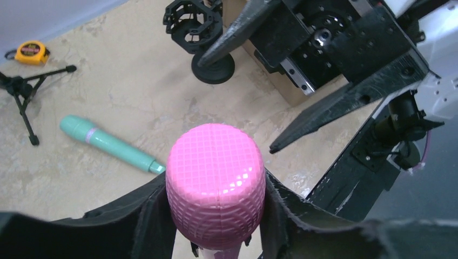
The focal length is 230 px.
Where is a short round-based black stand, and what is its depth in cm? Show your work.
Position in the image: (214, 74)
Edge pixels: (191, 68), (234, 70)
Size in the image = √((234 - 191)² + (70 - 68)²) = 43 px
True size ≈ 10.6 cm
Depth = focal length × true size / size in the image = 230 × 10.6 / 43 = 56.7 cm
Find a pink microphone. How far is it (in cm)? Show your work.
Position in the image: (215, 175)
Edge pixels: (167, 191), (264, 191)
Size in the image = 264 - 167 = 97 px
True size ≈ 4.1 cm
Depth = focal length × true size / size in the image = 230 × 4.1 / 97 = 9.7 cm
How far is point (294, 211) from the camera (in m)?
0.078
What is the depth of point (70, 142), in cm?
47.9
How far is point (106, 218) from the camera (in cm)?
6.7
